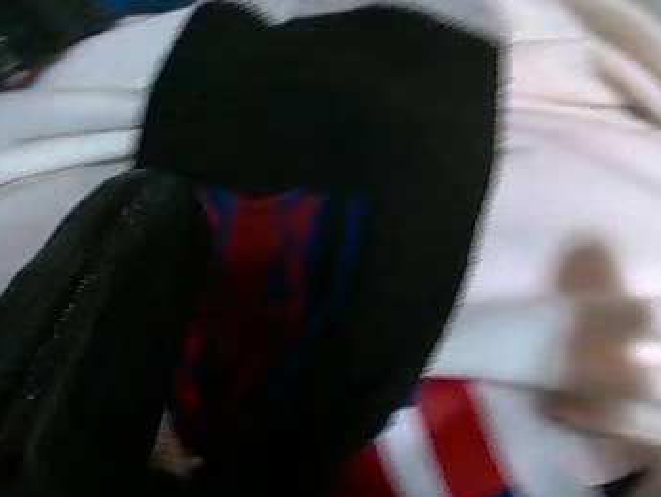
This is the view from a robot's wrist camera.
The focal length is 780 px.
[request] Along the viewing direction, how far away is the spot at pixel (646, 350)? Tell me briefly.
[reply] Approximately 13.5 centimeters.
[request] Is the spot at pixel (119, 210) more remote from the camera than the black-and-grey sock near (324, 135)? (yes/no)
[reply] no
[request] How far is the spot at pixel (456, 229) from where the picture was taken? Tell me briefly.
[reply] The spot at pixel (456, 229) sits about 12.4 centimeters away.
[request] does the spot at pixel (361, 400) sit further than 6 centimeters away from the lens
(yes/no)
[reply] yes
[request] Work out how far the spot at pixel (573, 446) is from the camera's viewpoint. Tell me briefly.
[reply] 13.1 centimeters, roughly.
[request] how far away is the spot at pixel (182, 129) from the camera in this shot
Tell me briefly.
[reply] Its depth is about 14.4 centimeters.
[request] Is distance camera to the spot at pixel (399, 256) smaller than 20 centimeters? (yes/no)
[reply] yes
